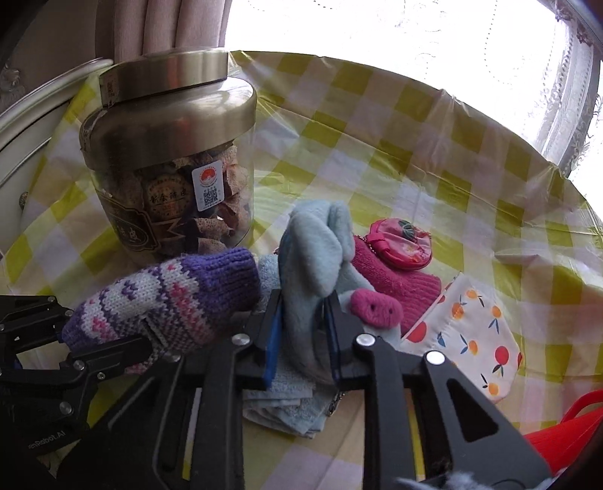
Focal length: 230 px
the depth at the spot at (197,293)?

105 mm

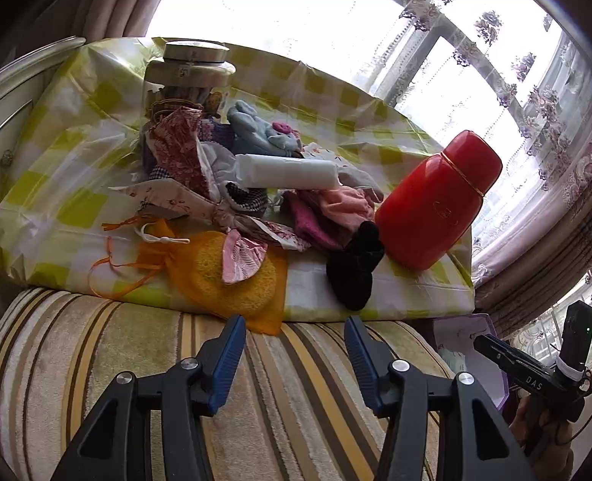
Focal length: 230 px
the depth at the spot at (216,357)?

78 mm

